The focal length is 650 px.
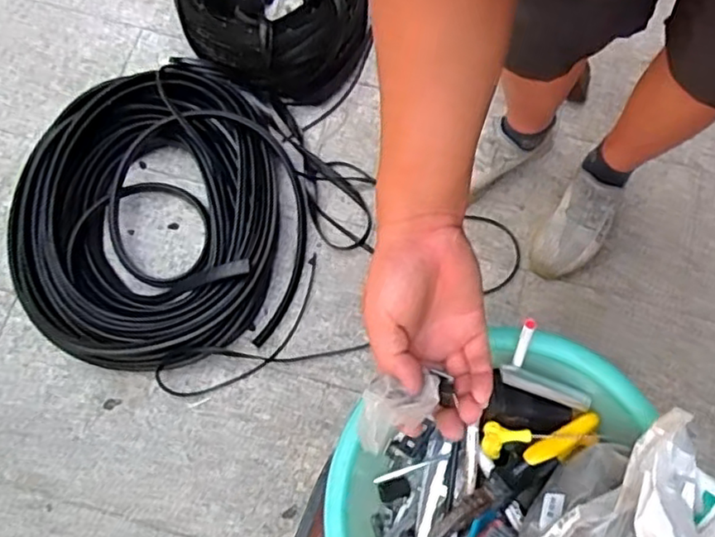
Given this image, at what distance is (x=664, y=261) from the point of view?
1.184 metres

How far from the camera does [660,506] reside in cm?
49.0

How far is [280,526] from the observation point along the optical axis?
112.5 cm

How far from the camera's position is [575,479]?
59.2 centimetres

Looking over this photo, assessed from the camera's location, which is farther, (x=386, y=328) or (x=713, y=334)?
(x=713, y=334)

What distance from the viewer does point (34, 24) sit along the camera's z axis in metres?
1.458

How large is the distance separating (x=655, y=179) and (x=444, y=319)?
893mm

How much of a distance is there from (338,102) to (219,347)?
538mm

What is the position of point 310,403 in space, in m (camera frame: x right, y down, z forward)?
(-0.079, 0.237, 1.170)

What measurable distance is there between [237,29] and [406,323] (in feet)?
3.089

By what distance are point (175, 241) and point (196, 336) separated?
0.212 meters

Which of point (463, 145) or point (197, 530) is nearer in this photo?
point (463, 145)

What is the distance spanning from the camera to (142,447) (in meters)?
1.179

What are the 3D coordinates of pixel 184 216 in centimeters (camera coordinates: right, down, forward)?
(-33.1, -10.3, 127.5)

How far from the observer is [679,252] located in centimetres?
118.5

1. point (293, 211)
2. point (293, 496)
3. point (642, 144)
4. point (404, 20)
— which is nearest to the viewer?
point (404, 20)

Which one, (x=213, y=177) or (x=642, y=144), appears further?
(x=213, y=177)

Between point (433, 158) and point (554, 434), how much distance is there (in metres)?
0.305

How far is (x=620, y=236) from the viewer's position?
3.937 ft

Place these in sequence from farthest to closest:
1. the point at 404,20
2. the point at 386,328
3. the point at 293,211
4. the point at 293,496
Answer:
the point at 293,211 > the point at 293,496 > the point at 386,328 > the point at 404,20

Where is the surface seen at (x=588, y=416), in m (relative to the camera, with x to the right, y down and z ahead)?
(0.224, 0.142, 0.617)

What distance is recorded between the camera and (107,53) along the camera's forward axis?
1.396 meters

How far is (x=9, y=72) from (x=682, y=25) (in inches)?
51.63
